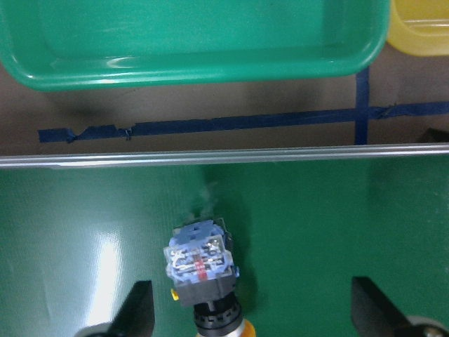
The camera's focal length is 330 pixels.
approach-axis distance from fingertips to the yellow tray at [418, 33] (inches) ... 2.5
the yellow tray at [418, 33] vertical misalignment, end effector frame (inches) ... up by 5.4
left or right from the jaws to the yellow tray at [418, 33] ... right
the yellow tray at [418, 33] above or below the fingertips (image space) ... above
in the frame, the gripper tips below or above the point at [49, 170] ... below
